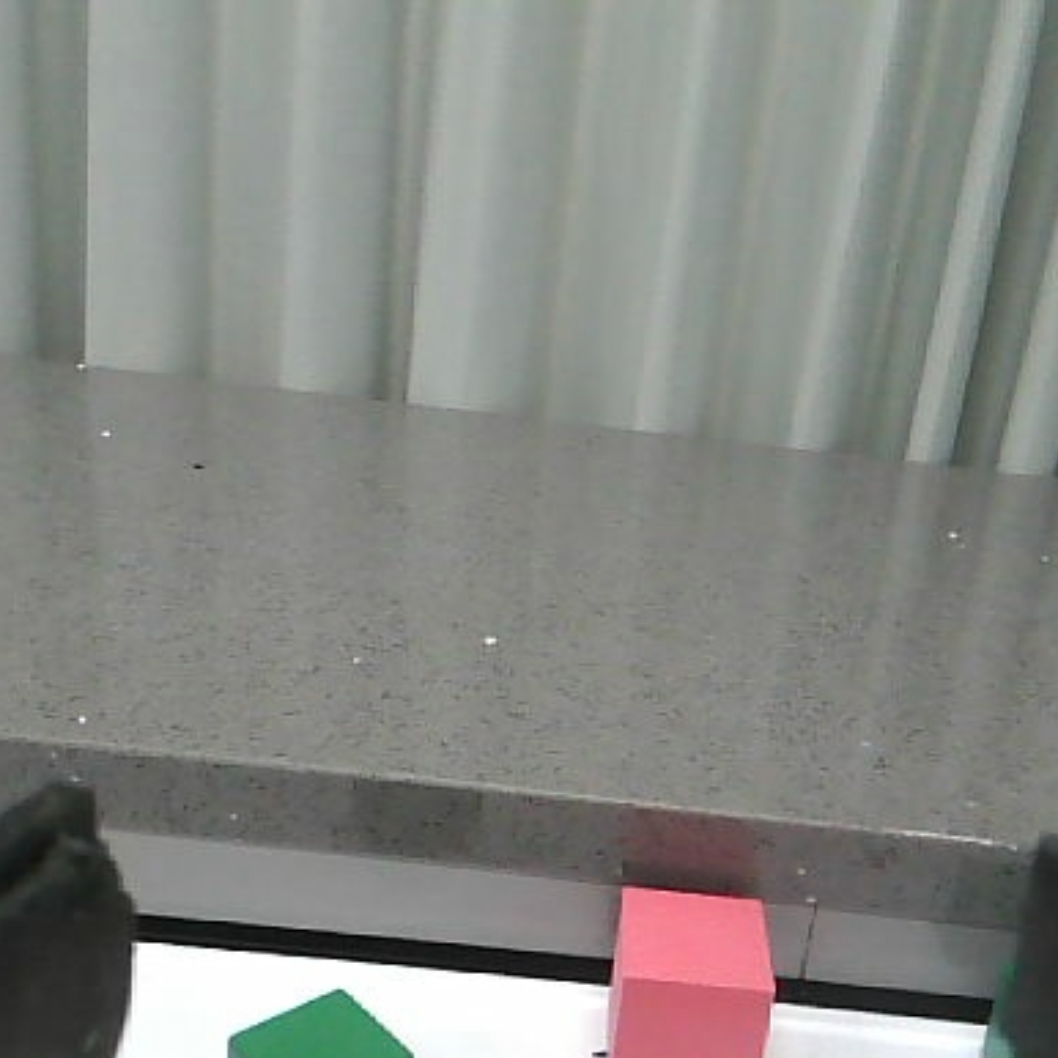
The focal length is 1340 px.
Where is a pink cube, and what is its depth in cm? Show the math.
Location: (694, 988)
Edge pixels: (613, 992), (769, 1007)
Apparent span = √((769 - 613)² + (1007 - 992)²) = 157 px
Actual span ≈ 6.0 cm
Depth = focal length × actual span / apparent span = 1340 × 6.0 / 157 = 51.2 cm
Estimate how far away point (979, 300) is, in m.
1.121
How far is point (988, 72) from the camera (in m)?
1.054
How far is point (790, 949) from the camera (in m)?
0.600
